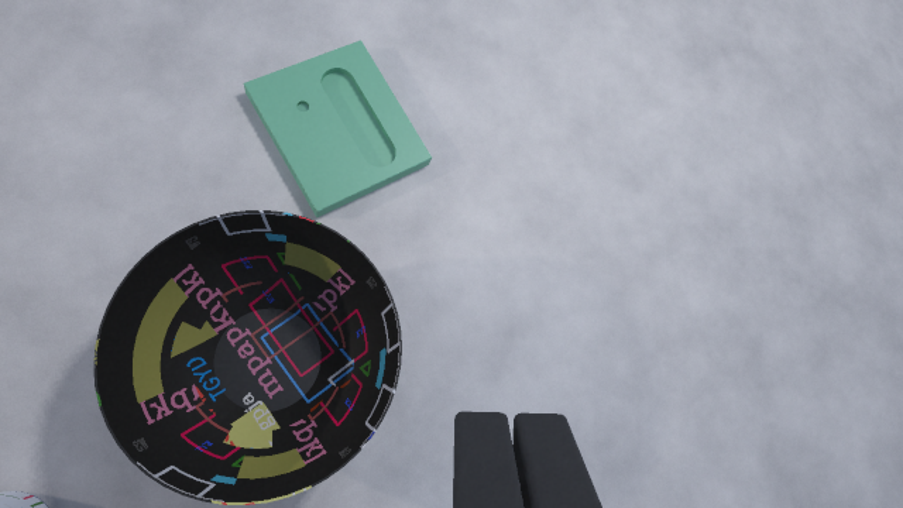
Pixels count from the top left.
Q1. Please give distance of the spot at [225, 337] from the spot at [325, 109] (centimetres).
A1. 17cm

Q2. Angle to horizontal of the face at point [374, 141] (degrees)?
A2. 0 deg

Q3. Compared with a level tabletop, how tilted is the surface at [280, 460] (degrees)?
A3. 58 deg

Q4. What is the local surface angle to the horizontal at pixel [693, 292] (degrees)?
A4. 0 deg

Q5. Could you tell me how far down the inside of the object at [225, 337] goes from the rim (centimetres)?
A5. 8cm

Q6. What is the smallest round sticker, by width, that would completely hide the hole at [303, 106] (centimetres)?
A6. 1cm

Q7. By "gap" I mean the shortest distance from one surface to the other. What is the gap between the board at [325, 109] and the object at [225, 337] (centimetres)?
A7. 5cm

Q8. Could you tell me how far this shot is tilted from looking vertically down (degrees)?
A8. 20 deg

